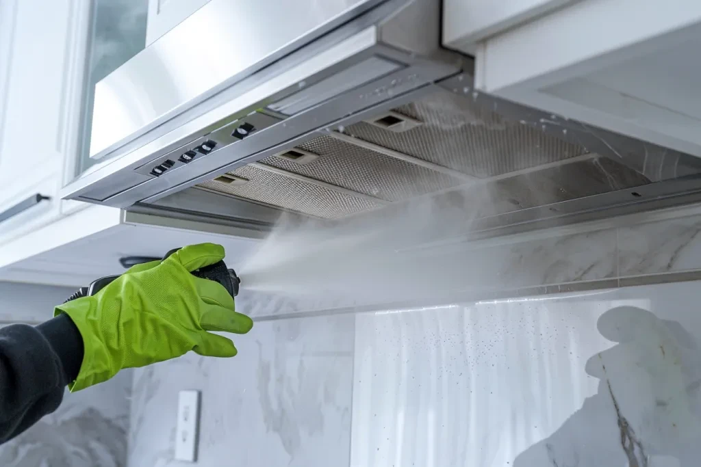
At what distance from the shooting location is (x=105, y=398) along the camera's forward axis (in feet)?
5.34

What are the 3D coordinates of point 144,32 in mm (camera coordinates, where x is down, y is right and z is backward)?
(-276, -282, -899)

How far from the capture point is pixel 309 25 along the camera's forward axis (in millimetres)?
496

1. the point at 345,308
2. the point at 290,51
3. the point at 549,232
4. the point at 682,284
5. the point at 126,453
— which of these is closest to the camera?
the point at 290,51

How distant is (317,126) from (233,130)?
90 mm

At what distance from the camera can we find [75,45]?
1.08m

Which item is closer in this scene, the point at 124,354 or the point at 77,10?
the point at 124,354

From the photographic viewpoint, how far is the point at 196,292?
0.86 metres

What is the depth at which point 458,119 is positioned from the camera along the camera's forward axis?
0.57 meters

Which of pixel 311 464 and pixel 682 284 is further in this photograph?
pixel 311 464

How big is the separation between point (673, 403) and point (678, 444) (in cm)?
4

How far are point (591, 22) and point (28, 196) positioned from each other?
1.04 metres

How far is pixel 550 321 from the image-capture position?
0.75 metres

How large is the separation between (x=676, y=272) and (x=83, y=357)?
69 centimetres

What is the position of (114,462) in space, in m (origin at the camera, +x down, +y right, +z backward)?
(0.57, -0.59, -1.63)

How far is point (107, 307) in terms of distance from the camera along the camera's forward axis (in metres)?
0.85

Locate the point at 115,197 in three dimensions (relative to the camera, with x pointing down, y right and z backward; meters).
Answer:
(-0.05, -0.30, -0.84)

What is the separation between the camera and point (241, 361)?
1.30 meters

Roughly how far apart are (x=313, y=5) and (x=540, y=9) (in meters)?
0.18

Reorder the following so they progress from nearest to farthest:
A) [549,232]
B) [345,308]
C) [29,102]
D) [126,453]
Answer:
[549,232]
[345,308]
[29,102]
[126,453]

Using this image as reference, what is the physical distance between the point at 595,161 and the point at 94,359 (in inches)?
24.8

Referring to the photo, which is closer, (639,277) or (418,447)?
(639,277)

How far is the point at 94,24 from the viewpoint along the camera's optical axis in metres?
1.07
